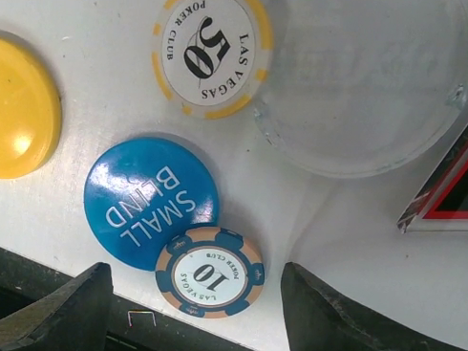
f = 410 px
is the chip at (210, 270) thinner than 20mm across
Answer in JSON.
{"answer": false}
